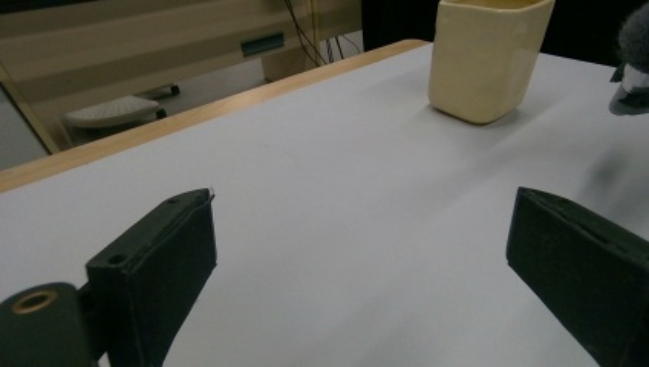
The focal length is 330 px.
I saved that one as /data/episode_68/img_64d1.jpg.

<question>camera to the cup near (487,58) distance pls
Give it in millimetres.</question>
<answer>296mm</answer>
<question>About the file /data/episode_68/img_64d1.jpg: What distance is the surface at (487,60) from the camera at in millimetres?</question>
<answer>297mm</answer>
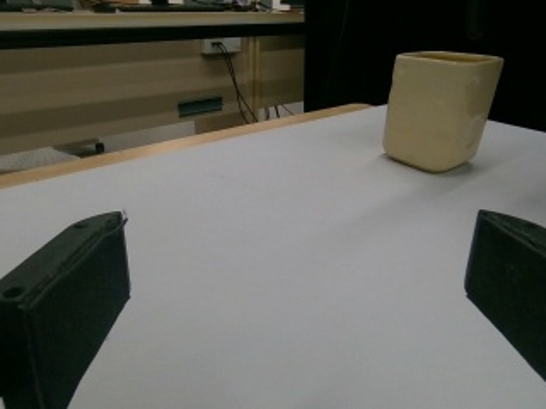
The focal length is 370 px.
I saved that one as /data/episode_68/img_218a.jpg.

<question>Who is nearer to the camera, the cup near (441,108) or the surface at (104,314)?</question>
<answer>the surface at (104,314)</answer>
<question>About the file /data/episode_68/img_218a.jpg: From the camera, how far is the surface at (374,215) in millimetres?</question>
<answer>310mm</answer>
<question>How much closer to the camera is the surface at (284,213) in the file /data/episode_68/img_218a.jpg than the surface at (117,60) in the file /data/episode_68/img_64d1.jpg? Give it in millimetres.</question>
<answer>862mm</answer>
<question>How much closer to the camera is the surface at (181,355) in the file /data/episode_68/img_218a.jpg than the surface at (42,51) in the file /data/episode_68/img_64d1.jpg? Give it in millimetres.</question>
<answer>856mm</answer>
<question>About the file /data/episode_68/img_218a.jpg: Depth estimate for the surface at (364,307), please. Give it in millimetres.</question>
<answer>215mm</answer>
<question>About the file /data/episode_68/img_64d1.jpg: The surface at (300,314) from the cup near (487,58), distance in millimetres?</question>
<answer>268mm</answer>
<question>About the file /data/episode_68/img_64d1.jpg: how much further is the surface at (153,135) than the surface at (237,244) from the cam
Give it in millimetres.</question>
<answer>175mm</answer>
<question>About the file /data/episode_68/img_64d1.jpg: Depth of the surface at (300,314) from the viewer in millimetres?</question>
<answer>189mm</answer>
